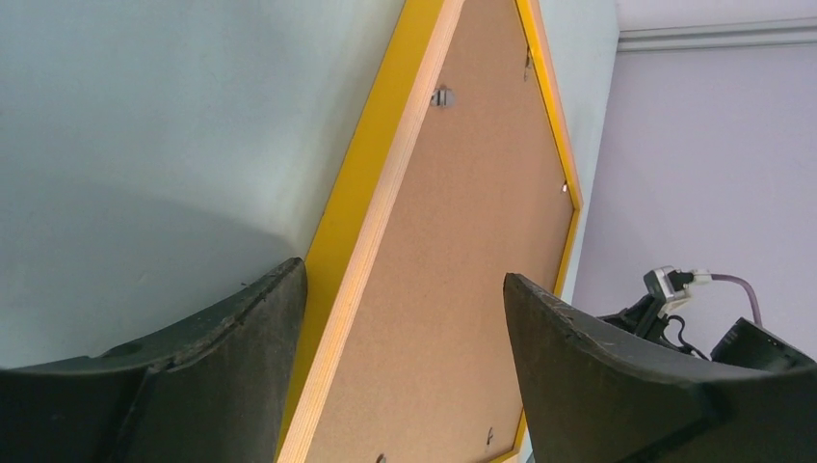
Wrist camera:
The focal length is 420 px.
Input: What's the remaining forward stroke to the board at x=472, y=241?
Output: 8.4 cm ahead.
Input: What's the distance from the claw tips to the yellow rail at x=356, y=212?
Output: Around 3.1 cm, I'd say.
